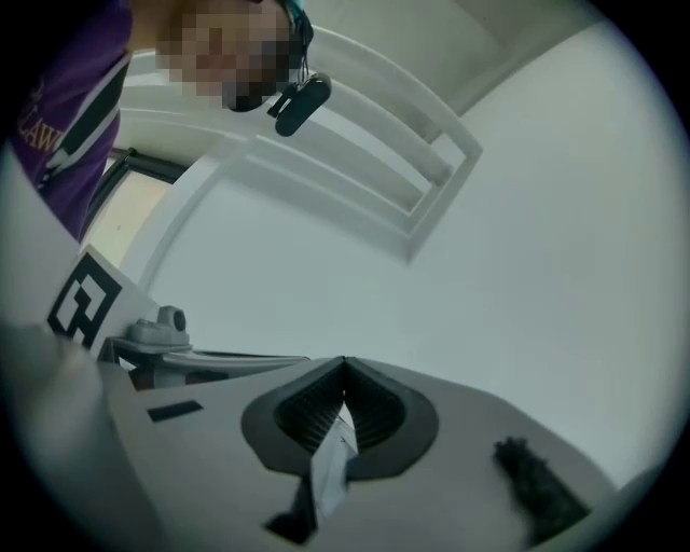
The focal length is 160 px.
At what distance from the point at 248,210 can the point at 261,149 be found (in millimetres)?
385

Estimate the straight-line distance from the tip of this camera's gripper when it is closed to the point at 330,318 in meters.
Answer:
0.445

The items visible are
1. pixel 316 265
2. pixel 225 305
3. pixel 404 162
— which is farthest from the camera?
pixel 404 162

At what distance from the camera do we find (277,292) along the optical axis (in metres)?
0.487

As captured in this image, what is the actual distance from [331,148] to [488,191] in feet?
2.486

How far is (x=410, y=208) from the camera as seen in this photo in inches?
36.47

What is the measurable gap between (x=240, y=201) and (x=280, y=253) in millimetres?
262

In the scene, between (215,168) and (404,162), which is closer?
(215,168)

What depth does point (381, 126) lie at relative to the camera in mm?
575

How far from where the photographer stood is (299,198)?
621 mm

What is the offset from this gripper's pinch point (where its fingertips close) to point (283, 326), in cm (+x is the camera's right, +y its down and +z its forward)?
(-18.9, 10.7, 36.0)

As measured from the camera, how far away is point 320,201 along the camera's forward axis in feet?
2.186

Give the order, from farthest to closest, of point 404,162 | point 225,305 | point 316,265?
point 404,162, point 316,265, point 225,305

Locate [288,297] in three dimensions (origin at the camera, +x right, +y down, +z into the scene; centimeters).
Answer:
(-18.7, 7.3, 49.8)

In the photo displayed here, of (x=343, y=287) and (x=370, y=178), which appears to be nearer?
(x=343, y=287)

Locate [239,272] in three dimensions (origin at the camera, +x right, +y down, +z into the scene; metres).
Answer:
(-0.333, -0.006, 0.451)

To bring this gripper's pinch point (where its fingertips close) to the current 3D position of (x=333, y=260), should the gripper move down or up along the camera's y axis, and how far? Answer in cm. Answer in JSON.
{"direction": "up", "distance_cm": 10.5}

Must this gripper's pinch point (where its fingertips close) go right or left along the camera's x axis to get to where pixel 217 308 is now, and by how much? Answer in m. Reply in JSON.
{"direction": "left", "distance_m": 0.371}

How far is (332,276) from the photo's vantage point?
1.928ft

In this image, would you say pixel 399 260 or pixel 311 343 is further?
pixel 399 260

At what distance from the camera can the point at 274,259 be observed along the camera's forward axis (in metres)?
0.512

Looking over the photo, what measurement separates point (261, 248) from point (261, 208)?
0.540 feet

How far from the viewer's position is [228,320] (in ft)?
1.312

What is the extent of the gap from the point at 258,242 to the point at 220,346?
346mm

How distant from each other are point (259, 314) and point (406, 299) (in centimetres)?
58.9

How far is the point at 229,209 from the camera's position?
0.481 meters

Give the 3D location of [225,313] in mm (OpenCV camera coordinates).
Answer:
(-353, 114, 402)
